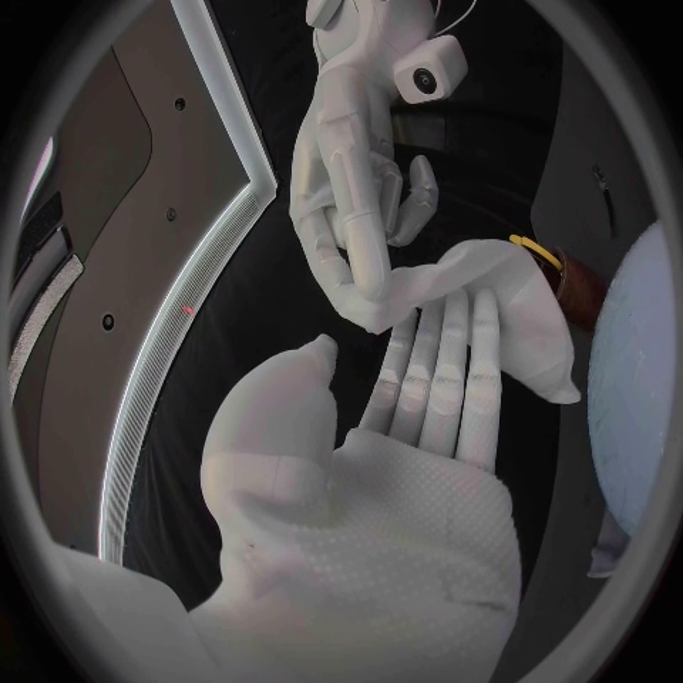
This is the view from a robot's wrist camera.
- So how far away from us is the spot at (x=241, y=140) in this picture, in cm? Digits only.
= 95.4
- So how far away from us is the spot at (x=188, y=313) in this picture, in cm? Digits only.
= 107.4
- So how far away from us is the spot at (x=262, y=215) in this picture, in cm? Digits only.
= 132.0
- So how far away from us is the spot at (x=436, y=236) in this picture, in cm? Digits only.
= 79.0
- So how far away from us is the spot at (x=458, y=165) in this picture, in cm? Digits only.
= 75.5
